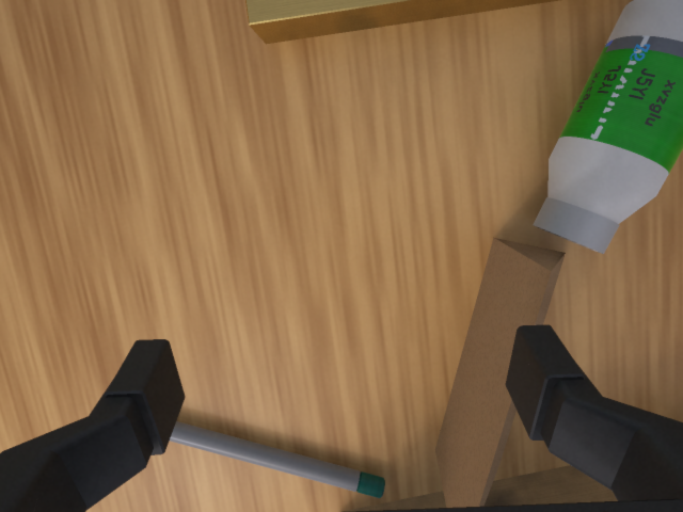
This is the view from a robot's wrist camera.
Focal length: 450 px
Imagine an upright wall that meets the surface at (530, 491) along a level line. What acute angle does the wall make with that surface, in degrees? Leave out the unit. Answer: 0
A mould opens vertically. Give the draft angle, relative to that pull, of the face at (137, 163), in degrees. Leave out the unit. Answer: 90
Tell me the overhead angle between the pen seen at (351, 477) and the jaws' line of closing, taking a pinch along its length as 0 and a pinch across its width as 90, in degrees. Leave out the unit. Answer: 16
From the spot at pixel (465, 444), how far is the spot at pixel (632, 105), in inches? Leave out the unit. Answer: 5.8
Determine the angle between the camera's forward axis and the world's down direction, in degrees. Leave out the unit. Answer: 12
